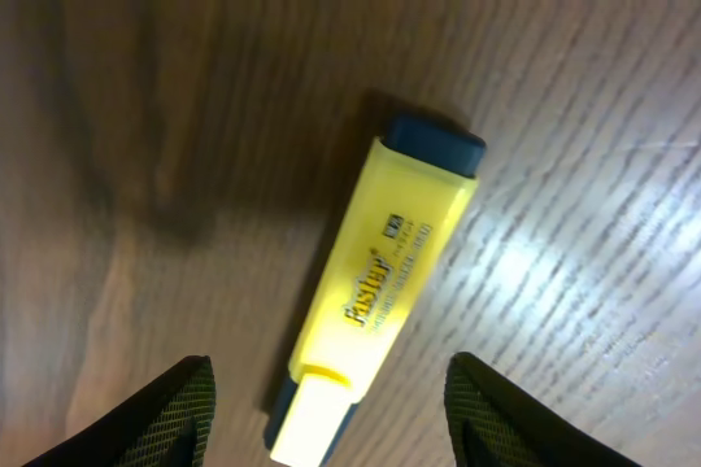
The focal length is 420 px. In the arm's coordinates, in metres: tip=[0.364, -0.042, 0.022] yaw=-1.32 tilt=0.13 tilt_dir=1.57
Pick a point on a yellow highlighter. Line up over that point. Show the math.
Yellow highlighter: at (384, 278)
Where the gripper would land: (335, 332)
Offset right in the image ≈ 0.013 m
Offset up in the image ≈ 0.017 m
Image right, in the arm's axes = (cos(yaw), sin(yaw)) = (cos(-1.32), sin(-1.32)) = (0.248, -0.969)
Image up, in the arm's axes = (-sin(yaw), cos(yaw)) = (0.969, 0.248)
Move = offset right · image right + offset up · image up = 0.013 · (0.248, -0.969) + 0.017 · (0.969, 0.248) = (0.020, -0.008) m
Goal = tip + move = (0.364, -0.042) + (0.020, -0.008) = (0.384, -0.050) m
Length of the move = √(0.020² + (-0.008)²) = 0.022 m
Lined up to begin with (within 0.02 m)? 0.022 ≥ 0.02, so no
